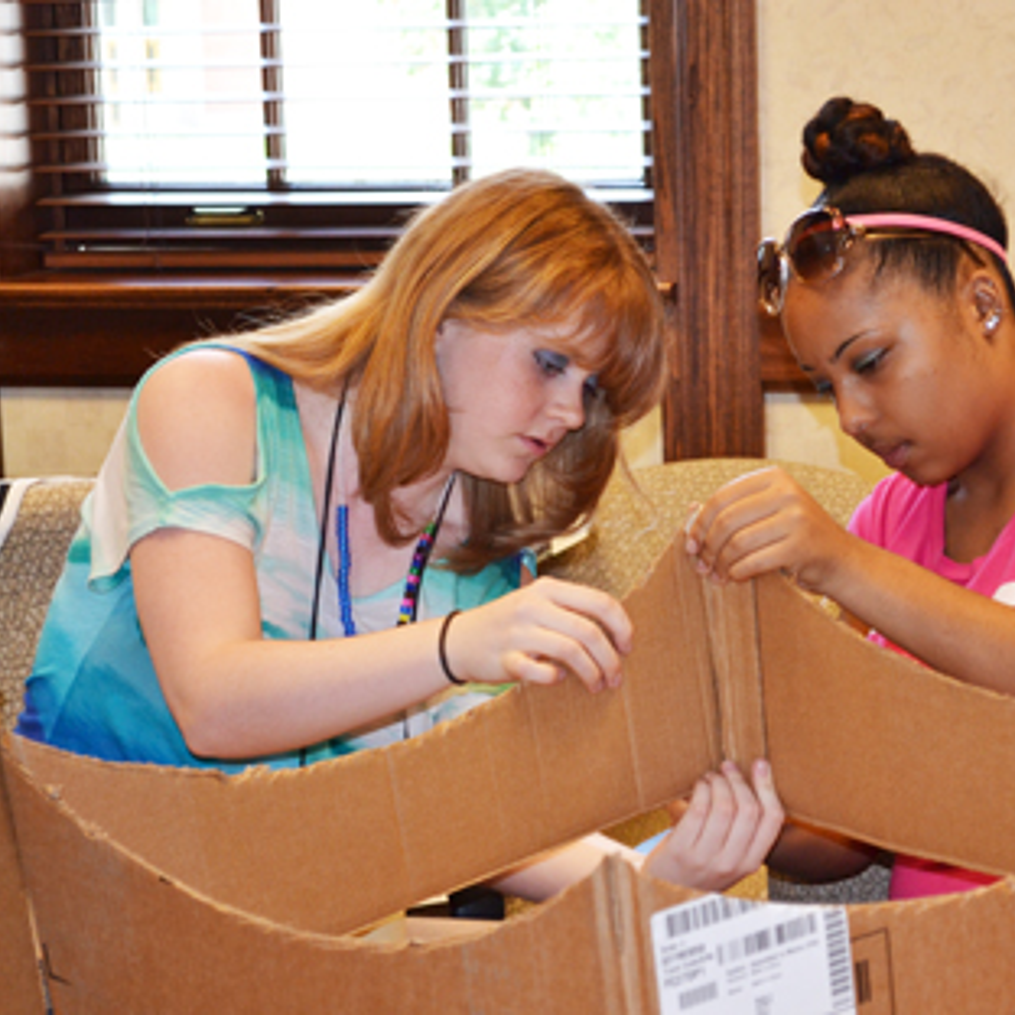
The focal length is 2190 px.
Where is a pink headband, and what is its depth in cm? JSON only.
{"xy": [932, 226], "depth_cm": 157.8}
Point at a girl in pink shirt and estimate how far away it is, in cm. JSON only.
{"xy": [980, 470], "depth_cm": 162.5}
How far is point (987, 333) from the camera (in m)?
1.587
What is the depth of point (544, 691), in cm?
118.2
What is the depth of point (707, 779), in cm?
124.9
